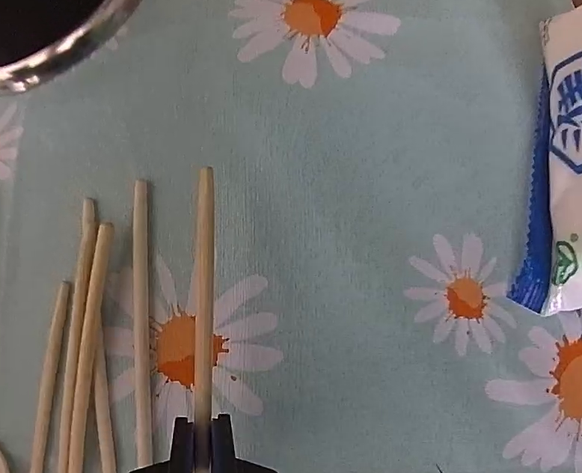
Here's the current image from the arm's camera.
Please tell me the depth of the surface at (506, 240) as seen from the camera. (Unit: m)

0.140 m

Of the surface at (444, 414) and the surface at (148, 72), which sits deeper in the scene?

the surface at (148, 72)

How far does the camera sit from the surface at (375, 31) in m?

0.161 m

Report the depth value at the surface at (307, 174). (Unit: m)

0.151 m

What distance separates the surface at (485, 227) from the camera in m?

0.141 m

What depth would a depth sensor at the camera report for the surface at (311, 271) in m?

0.144 m

